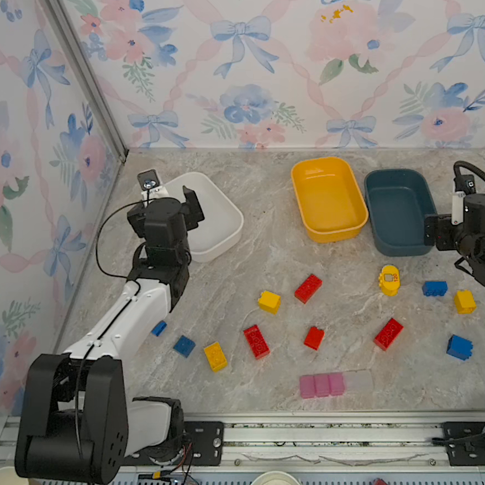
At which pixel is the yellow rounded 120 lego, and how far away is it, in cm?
(390, 274), 94.5 cm
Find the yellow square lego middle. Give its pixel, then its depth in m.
(268, 301), 0.909 m
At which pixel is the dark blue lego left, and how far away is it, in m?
(184, 346), 0.858 m
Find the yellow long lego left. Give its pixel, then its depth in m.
(214, 351), 0.848 m
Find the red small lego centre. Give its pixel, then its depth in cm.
(315, 336), 88.1 cm
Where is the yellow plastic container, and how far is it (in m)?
(328, 196), 1.167 m
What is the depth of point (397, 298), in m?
0.94
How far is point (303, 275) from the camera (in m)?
0.98
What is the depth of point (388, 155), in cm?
122.6
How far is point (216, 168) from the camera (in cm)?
119.2
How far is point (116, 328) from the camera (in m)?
0.50
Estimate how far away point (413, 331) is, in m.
0.90
